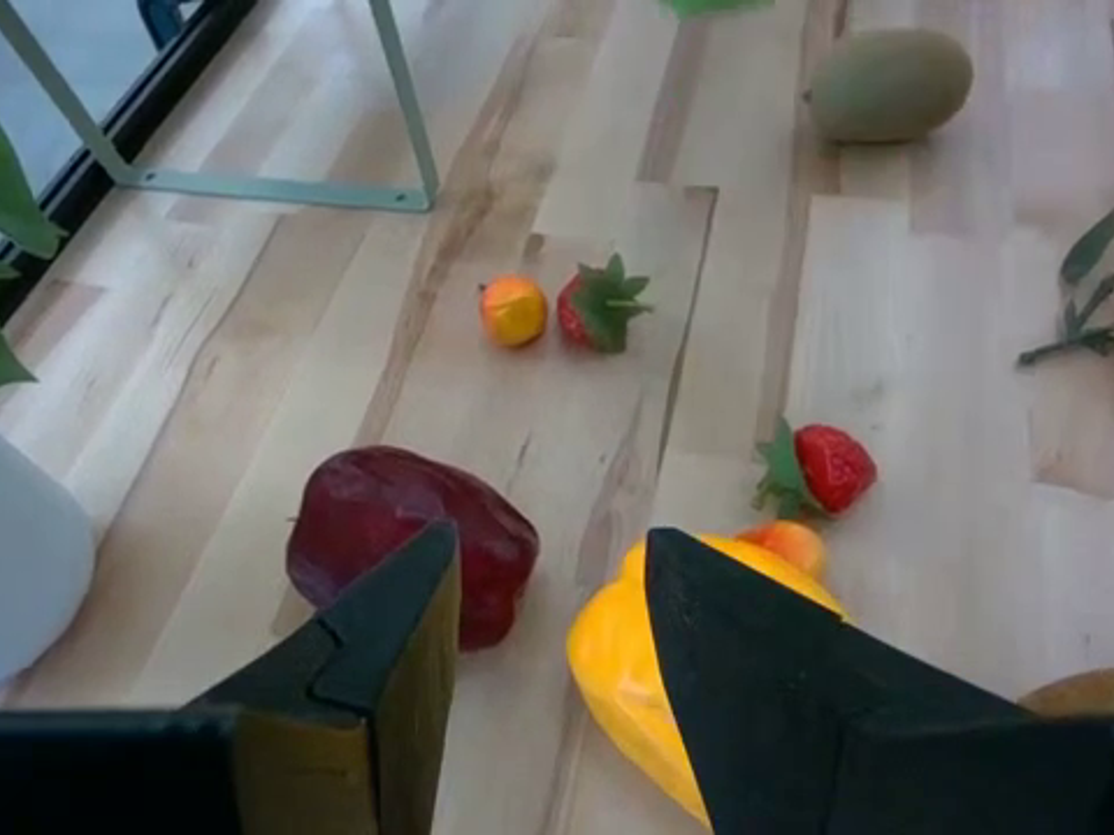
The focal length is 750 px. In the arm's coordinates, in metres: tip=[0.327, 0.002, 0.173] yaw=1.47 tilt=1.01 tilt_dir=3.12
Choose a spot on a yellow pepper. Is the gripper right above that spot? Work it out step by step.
Yellow pepper: at (623, 666)
Spot straight below the gripper: (578, 795)
Offset right in the image ~ 0.015 m
Offset up in the image ~ 0.020 m
Image right, in the arm's axes = (cos(yaw), sin(yaw)) = (cos(1.47), sin(1.47)) = (0.101, 0.995)
Image up, in the arm's axes = (-sin(yaw), cos(yaw)) = (-0.995, 0.101)
Move = offset right * image right + offset up * image up = 0.015 * (0.101, 0.995) + 0.020 * (-0.995, 0.101) = (-0.018, 0.017) m
Target = tip + move = (0.327, 0.002) + (-0.018, 0.017) = (0.309, 0.019) m
Length of the move = sqrt((-0.018)**2 + 0.017**2) = 0.025 m
Lined up (within 0.02 m)? 0.025 >= 0.02, so no
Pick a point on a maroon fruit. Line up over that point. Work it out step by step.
Maroon fruit: at (356, 520)
Spot straight below the gripper: (578, 795)
Offset right in the image ~ -0.063 m
Offset up in the image ~ 0.070 m
Image right, in the arm's axes = (cos(yaw), sin(yaw)) = (cos(1.47), sin(1.47)) = (0.101, 0.995)
Image up, in the arm's axes = (-sin(yaw), cos(yaw)) = (-0.995, 0.101)
Move = offset right * image right + offset up * image up = -0.063 * (0.101, 0.995) + 0.070 * (-0.995, 0.101) = (-0.076, -0.056) m
Target = tip + move = (0.327, 0.002) + (-0.076, -0.056) = (0.251, -0.054) m
Length of the move = sqrt((-0.076)**2 + (-0.056)**2) = 0.094 m
Lined up to begin with (within 0.02 m)? 0.094 >= 0.02, so no
